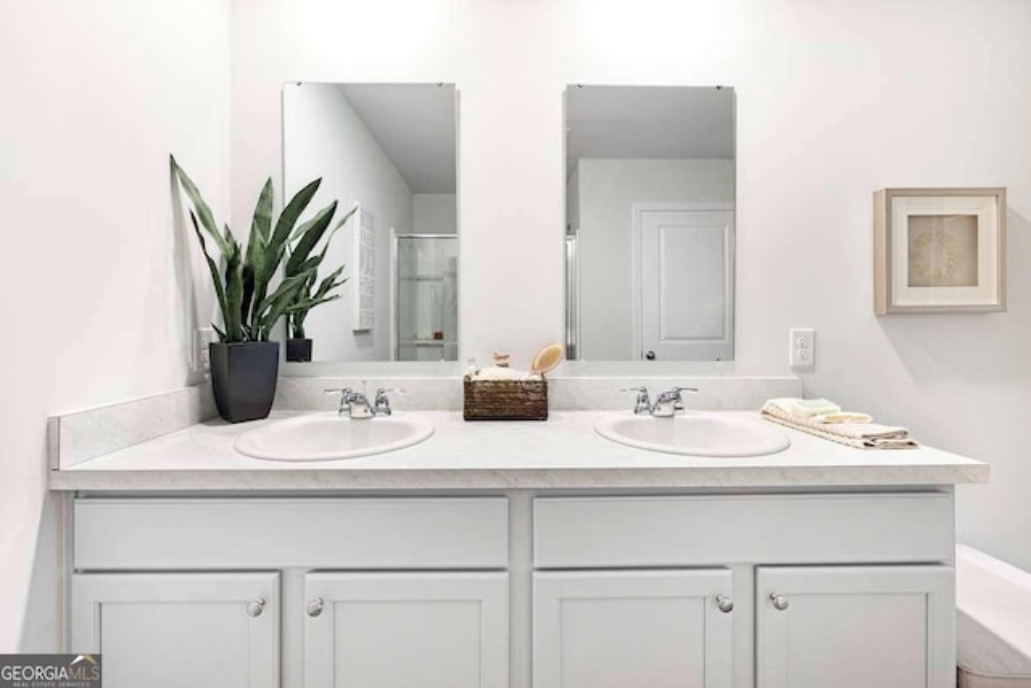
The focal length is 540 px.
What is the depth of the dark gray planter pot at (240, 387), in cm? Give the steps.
Opposite edges: (244, 341), (244, 421)
Actual size ≈ 21.6 cm
Size in pixels = 421 - 341 = 80 px
Distance from the camera = focal length × actual size / size in pixels = 540 × 21.6 / 80 = 145.8 cm
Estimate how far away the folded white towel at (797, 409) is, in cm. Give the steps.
Opposite edges: (762, 408), (841, 409)
Actual size ≈ 21.4 cm
Size in pixels = √((841 - 762)² + (409 - 408)²) = 79 px
Distance from the camera = focal length × actual size / size in pixels = 540 × 21.4 / 79 = 146.3 cm
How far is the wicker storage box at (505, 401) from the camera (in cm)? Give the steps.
Opposite edges: (463, 398), (548, 398)
Actual size ≈ 24.2 cm
Size in pixels = 548 - 463 = 85 px
Distance from the camera = focal length × actual size / size in pixels = 540 × 24.2 / 85 = 153.7 cm
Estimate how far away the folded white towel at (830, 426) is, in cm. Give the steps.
Opposite edges: (766, 400), (914, 448)
Actual size ≈ 35.6 cm
Size in pixels = √((914 - 766)² + (448 - 400)²) = 156 px
Distance from the camera = focal length × actual size / size in pixels = 540 × 35.6 / 156 = 123.2 cm
